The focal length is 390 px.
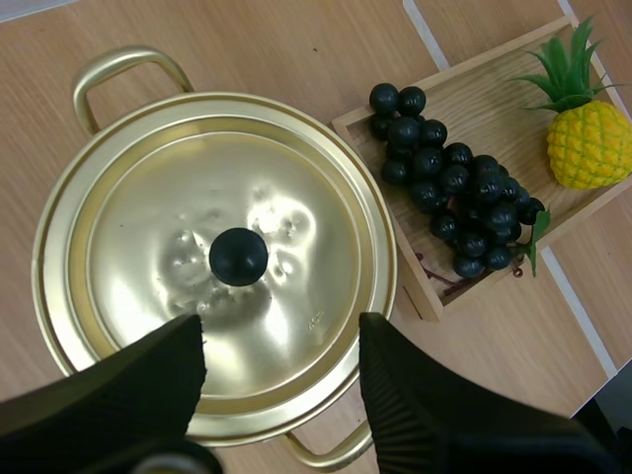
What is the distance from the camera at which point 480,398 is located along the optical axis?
0.064 metres

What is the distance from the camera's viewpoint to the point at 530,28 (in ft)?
1.182

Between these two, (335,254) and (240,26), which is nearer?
(335,254)

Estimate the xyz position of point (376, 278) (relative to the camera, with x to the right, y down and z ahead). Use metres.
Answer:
(0.029, 0.024, 0.210)

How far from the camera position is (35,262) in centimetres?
16.4

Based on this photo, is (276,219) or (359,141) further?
(359,141)

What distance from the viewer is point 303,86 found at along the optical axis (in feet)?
0.955

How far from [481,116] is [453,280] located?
0.142 m

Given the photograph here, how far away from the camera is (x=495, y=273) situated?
28.8 cm

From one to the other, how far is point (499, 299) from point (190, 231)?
25.4 centimetres

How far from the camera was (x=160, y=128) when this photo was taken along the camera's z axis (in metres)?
0.186

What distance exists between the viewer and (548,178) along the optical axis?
334 mm

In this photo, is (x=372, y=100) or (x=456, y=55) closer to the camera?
(x=372, y=100)

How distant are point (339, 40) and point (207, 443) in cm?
29.0

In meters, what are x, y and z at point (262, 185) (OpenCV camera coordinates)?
(-0.031, -0.026, 0.198)

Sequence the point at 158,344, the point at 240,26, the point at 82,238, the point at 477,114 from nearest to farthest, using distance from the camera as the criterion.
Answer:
the point at 158,344 → the point at 82,238 → the point at 240,26 → the point at 477,114

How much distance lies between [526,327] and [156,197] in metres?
0.301

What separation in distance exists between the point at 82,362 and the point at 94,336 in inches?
0.46

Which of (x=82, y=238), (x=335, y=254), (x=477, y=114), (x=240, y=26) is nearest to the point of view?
(x=82, y=238)

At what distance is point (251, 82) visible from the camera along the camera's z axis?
0.280 m

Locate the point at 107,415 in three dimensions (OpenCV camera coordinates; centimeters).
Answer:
(-4.1, 3.4, 7.2)

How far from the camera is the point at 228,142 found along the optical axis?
20.0cm

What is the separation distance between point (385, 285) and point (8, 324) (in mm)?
220
